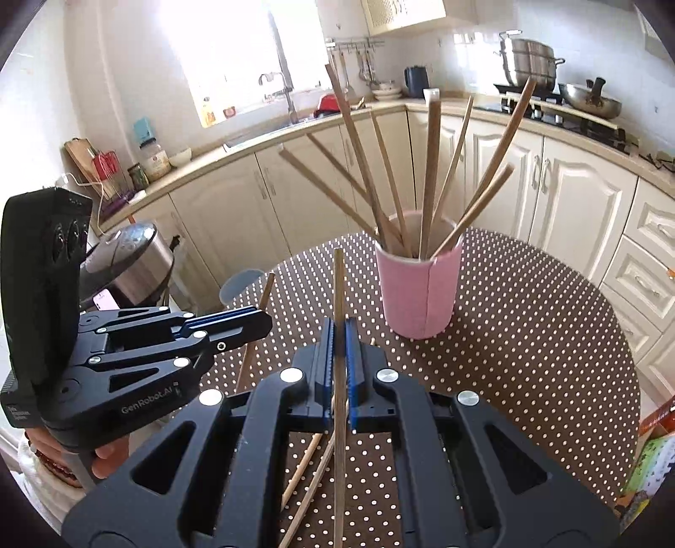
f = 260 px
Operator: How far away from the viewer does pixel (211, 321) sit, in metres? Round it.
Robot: 0.14 m.
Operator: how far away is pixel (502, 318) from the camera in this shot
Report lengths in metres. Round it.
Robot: 0.25 m.
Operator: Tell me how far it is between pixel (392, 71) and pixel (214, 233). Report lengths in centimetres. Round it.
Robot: 172 cm.
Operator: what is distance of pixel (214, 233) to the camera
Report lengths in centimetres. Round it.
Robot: 113 cm.
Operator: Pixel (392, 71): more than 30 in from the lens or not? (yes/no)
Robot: Yes.
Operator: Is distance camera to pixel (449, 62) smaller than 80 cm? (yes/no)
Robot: No.
